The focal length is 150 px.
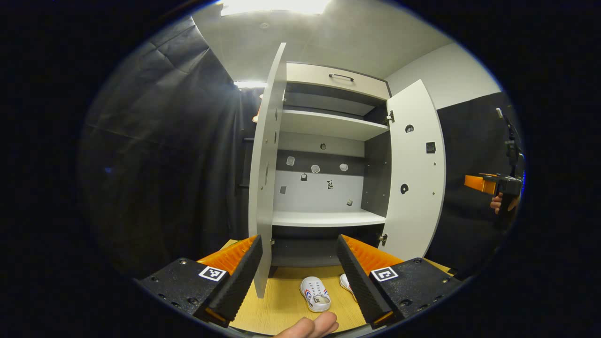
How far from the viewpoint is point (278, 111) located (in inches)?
15.32

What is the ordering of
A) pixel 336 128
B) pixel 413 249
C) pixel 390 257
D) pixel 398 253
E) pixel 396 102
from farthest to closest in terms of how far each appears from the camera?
pixel 336 128 > pixel 396 102 > pixel 398 253 > pixel 413 249 > pixel 390 257

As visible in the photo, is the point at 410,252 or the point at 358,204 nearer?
the point at 410,252

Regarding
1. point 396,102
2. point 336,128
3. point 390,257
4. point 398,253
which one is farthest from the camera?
point 336,128

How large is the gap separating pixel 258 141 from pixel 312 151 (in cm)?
52.9

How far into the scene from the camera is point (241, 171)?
1010 mm

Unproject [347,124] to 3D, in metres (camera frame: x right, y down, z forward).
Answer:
(0.195, -0.219, 0.579)

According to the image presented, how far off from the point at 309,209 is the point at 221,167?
0.640 metres

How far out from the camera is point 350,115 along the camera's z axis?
817 mm

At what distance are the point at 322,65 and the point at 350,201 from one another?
31.75 inches

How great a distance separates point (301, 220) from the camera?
512 millimetres

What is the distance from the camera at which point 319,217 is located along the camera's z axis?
22.56 inches

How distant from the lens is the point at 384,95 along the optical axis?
550 mm

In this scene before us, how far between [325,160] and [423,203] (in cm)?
51.5

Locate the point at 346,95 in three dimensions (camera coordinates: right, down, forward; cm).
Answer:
(21.1, -39.0, 58.2)

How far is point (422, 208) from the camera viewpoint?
31.8 cm

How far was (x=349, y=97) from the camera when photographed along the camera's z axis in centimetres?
60.4

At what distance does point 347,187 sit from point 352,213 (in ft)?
0.591

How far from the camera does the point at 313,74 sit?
20.81 inches

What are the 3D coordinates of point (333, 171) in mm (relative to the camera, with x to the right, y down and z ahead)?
(167, 5, 752)

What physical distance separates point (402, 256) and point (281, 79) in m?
0.720

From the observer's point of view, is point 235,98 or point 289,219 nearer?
point 289,219
